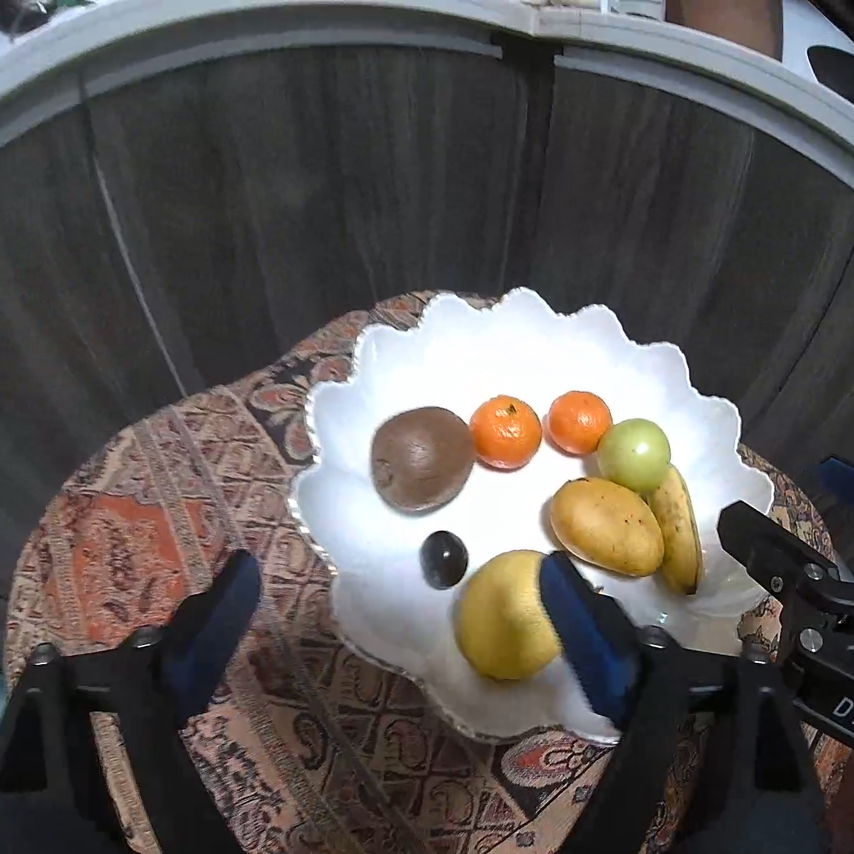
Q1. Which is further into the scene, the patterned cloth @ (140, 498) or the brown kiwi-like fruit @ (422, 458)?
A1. The patterned cloth is further away.

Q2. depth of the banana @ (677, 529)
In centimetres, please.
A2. I'd say 19.4 centimetres.

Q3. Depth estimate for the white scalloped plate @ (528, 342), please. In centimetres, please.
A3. Its depth is about 28.3 centimetres.

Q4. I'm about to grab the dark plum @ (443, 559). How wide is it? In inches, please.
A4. It measures about 1.0 inches.

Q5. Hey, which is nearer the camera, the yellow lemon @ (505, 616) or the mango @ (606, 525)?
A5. The yellow lemon is closer to the camera.

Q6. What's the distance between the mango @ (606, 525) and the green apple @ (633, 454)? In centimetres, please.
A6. Close to 4.8 centimetres.

